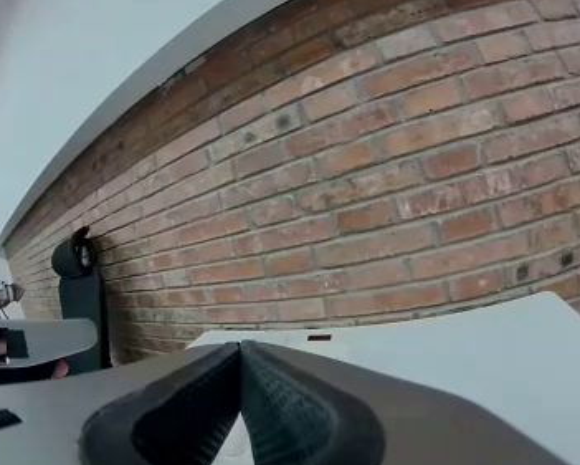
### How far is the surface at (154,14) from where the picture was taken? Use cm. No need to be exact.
38

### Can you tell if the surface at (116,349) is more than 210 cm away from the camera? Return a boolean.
False

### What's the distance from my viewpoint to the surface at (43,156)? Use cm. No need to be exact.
63

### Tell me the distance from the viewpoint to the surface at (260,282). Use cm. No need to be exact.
60

